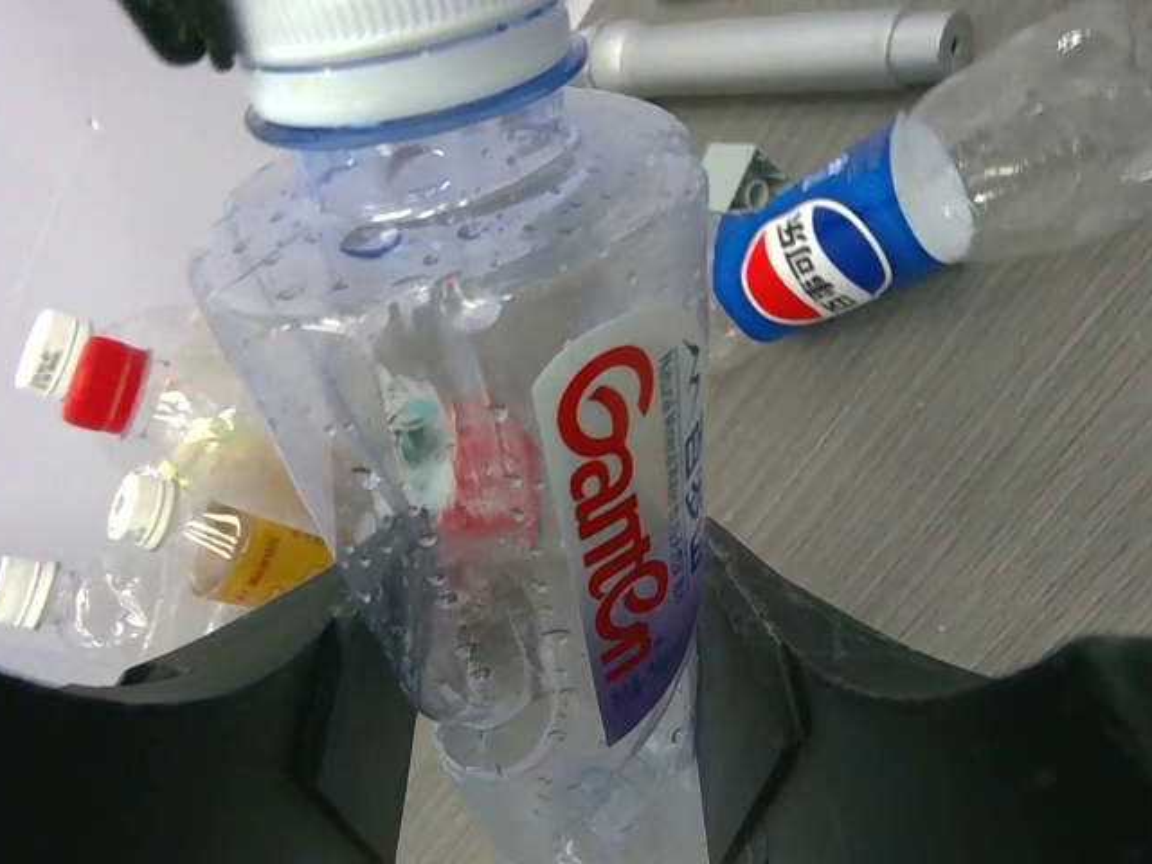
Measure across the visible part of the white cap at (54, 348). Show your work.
Real size ≈ 3.7 cm
Edges: (37, 392), (67, 316)
Apparent size = √((67 − 37)² + (392 − 316)²) = 82 px
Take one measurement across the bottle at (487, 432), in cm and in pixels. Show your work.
Real size ≈ 4.5 cm
Edges: (274, 432), (701, 432)
Apparent size = 701 − 274 = 427 px
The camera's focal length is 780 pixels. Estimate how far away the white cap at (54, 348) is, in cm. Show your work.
Distance = focal length × real size / apparent size = 780 × 3.7 / 82 = 35.2 cm
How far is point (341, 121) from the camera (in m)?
0.065
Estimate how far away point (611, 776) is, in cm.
11.3
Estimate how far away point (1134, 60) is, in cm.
21.0
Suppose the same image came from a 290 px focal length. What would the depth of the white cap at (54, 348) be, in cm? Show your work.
Distance = focal length × real size / apparent size = 290 × 3.7 / 82 = 13.1 cm
